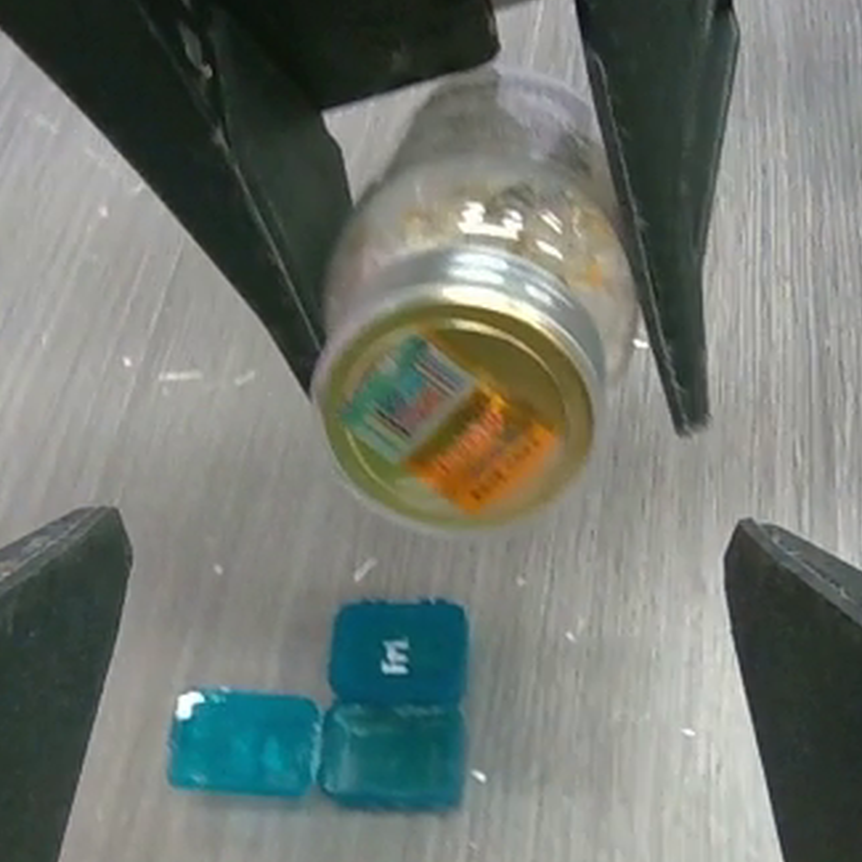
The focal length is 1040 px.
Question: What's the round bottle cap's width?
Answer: about 40 mm

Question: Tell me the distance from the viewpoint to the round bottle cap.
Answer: about 137 mm

